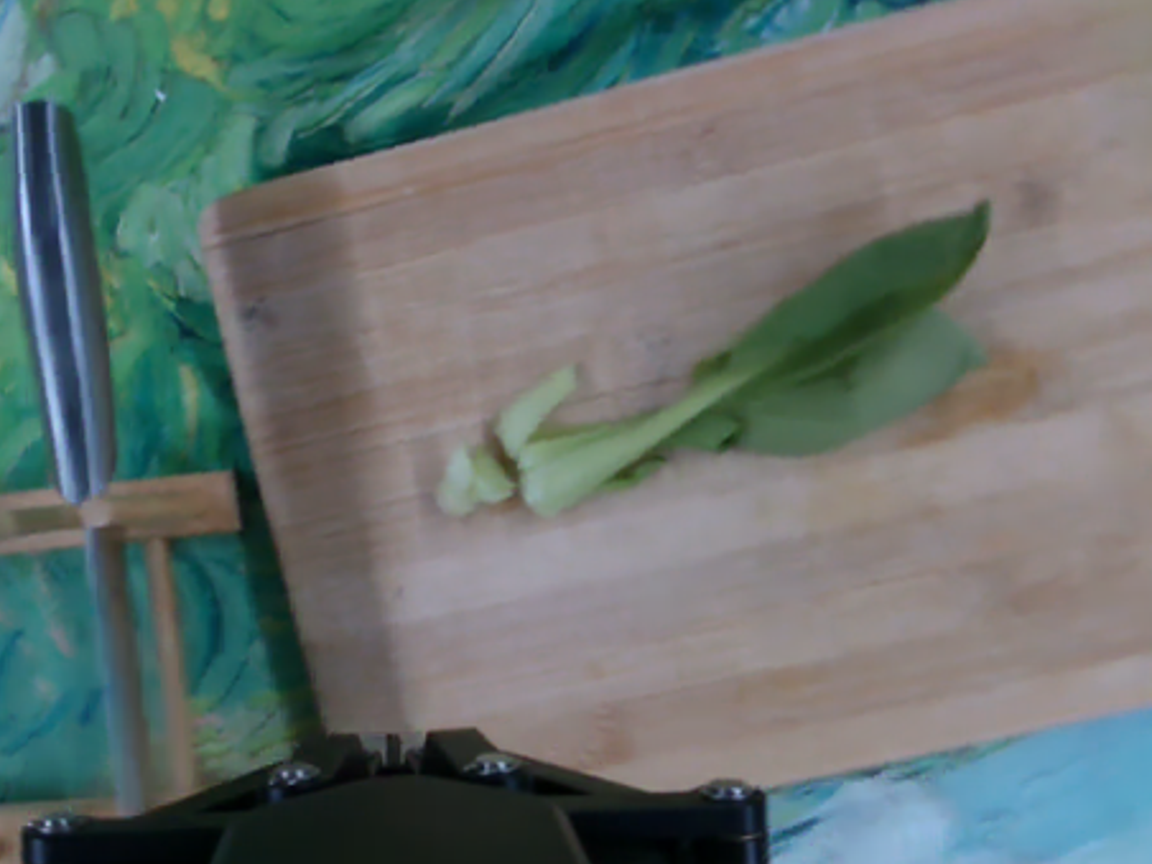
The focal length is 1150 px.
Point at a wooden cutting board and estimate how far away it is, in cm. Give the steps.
Location: (778, 620)
Edge pixels: (699, 69), (845, 768)
Size in the image = √((845 - 699)² + (768 - 69)²) = 714 px
Physical size ≈ 23.6 cm
Distance = focal length × physical size / size in the image = 1150 × 23.6 / 714 = 38.0 cm
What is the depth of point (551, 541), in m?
0.39
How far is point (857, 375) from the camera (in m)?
0.36
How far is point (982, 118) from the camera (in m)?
0.37
